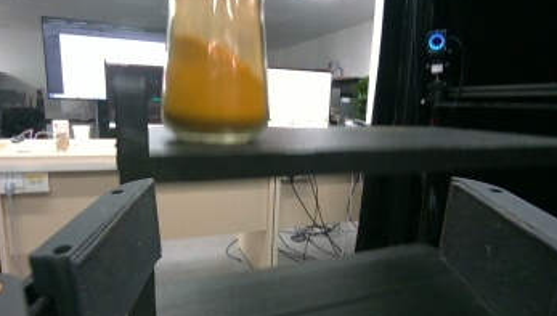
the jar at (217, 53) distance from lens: 0.19 m
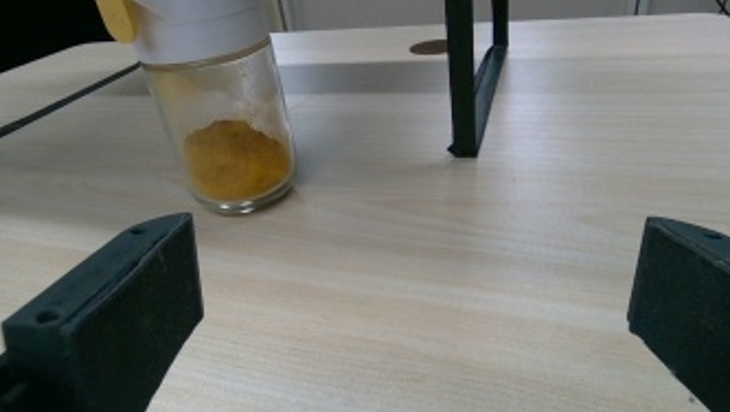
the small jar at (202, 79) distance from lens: 0.26 m
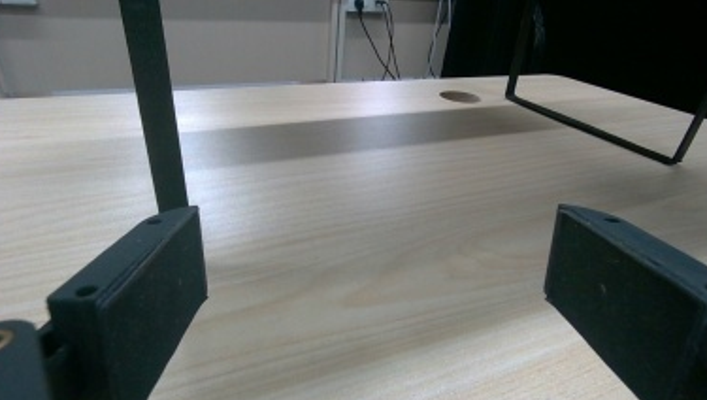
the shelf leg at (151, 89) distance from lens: 0.13 m
